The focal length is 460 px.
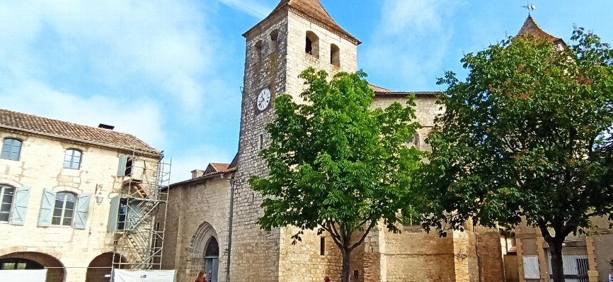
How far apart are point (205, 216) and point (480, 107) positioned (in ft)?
55.5

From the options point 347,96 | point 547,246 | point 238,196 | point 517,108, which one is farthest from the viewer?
point 238,196

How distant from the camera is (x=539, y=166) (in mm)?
9645

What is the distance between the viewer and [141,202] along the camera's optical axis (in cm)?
2397

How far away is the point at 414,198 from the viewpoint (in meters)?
12.3

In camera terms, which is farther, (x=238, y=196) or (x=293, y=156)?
(x=238, y=196)

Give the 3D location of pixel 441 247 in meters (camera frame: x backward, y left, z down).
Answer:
(-20.34, -6.13, 4.84)

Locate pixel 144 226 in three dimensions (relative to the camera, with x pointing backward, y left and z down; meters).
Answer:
(-23.95, 8.27, 4.38)

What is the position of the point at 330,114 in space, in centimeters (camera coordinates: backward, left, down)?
(-1351, -73, -78)

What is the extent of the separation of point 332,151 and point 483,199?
188 inches

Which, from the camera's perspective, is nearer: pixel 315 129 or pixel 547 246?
pixel 315 129

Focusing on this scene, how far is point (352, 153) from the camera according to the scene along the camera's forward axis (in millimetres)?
13473

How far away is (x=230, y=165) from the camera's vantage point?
3027 centimetres

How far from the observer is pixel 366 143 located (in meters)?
13.8

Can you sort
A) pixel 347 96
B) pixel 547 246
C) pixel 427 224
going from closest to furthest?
pixel 427 224 < pixel 347 96 < pixel 547 246

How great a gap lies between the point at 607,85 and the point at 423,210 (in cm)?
524

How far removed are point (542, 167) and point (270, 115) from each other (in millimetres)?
14641

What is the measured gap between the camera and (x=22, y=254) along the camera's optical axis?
781 inches

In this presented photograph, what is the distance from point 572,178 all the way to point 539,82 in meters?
2.45

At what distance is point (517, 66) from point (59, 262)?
19.3m

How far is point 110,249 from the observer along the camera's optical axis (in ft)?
72.3

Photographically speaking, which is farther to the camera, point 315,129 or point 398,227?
point 398,227

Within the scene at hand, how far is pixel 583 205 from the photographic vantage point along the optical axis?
10.1 m
